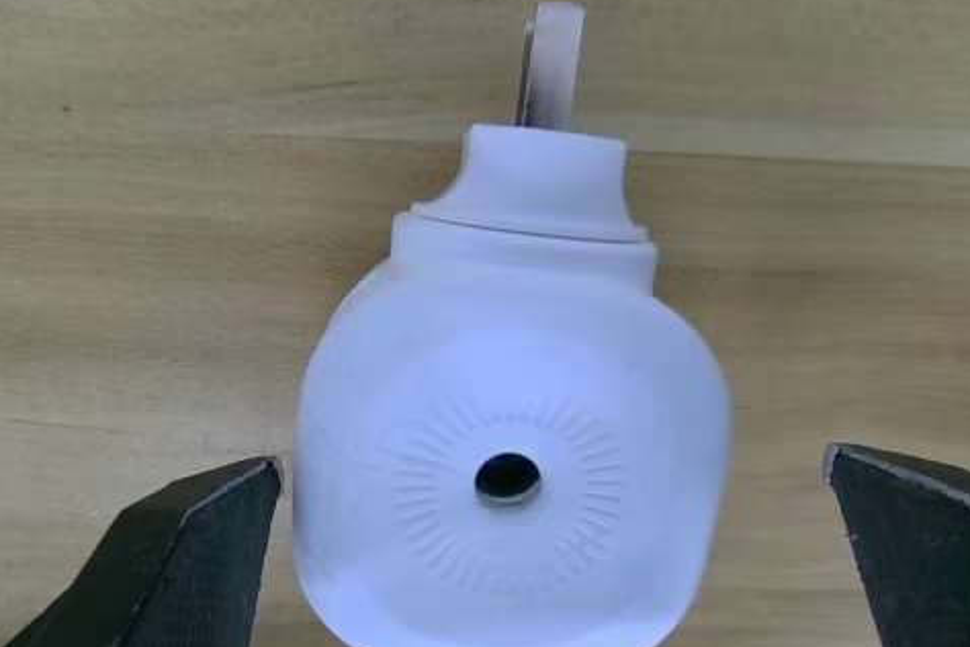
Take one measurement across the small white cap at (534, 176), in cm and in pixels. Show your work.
True size: about 1.2 cm
Edge pixels: (529, 231), (540, 130)
Size in pixels = sqrt((540 - 529)^2 + (231 - 130)^2) = 102 px
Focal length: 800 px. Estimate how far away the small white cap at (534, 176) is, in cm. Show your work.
Distance = focal length * true size / size in pixels = 800 * 1.2 / 102 = 9.4 cm
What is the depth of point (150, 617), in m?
0.066
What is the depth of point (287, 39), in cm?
11.3
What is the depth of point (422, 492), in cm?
9.2
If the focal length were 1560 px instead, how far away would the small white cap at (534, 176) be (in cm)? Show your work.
Distance = focal length * true size / size in pixels = 1560 * 1.2 / 102 = 18.4 cm
